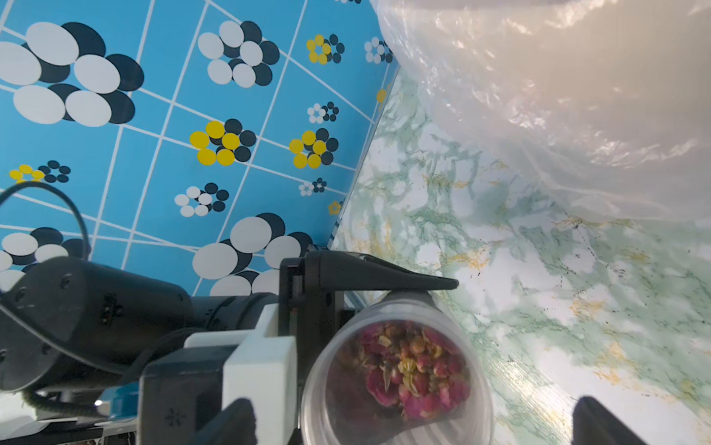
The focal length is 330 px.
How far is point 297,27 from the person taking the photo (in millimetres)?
609

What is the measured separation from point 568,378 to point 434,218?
0.809 feet

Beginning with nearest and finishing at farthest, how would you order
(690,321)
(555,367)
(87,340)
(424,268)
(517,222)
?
(87,340)
(690,321)
(555,367)
(517,222)
(424,268)

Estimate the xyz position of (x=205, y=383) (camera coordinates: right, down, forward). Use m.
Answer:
(-0.047, 0.049, 0.115)

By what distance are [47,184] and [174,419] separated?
0.594 metres

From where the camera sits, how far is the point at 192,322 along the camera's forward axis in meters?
0.224

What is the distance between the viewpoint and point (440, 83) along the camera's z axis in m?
0.176

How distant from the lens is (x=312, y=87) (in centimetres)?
65.6

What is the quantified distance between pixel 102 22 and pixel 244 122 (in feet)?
0.685

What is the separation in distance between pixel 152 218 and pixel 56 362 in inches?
20.20

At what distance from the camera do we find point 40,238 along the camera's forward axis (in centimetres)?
58.8

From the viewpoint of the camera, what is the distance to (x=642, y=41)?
0.085 metres

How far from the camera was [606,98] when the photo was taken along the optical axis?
0.103 metres

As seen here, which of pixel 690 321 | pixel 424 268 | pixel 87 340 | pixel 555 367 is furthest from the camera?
pixel 424 268

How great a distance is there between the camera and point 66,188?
572 millimetres

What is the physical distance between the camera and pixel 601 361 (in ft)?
0.890

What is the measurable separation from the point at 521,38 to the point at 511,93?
2.5 centimetres

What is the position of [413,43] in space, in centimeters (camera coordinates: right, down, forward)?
(3.2, -8.8, 17.4)

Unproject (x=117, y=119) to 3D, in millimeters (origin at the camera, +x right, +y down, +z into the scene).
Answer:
(-350, -145, 562)

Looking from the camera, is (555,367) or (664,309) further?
(555,367)

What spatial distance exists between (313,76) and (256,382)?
61.6 centimetres

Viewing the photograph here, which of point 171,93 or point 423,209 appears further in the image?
point 171,93
